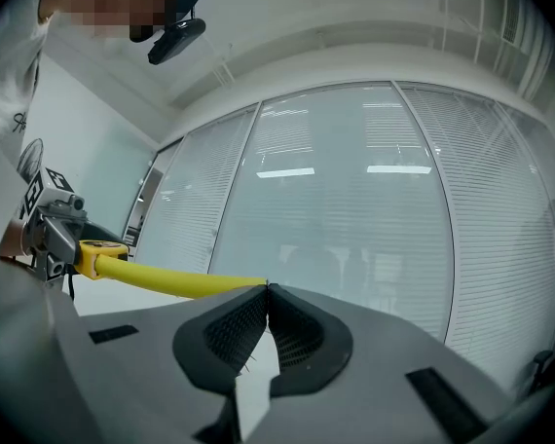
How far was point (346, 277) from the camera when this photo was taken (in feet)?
1.630

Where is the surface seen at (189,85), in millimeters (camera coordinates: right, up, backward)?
(-1370, 2145, -1542)

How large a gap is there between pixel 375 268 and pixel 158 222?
1.521m

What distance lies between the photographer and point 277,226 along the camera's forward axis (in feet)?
2.159

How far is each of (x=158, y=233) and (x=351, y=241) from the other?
4.467 ft

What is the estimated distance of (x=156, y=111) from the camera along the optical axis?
5.554 ft

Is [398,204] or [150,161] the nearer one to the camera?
[398,204]

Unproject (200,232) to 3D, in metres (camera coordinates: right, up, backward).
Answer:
(-0.467, -0.066, -0.826)

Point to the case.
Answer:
[99, 248]

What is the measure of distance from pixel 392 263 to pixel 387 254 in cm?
3.8

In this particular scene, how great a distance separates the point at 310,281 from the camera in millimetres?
540

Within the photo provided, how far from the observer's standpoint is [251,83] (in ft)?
4.238

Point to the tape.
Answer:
[166,278]

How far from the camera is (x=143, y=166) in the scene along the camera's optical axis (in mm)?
1674

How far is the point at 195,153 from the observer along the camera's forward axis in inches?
46.96

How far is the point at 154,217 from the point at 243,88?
172.7cm

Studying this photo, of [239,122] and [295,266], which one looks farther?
[239,122]

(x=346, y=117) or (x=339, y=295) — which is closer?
(x=339, y=295)

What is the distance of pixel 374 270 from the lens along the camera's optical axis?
0.467 metres
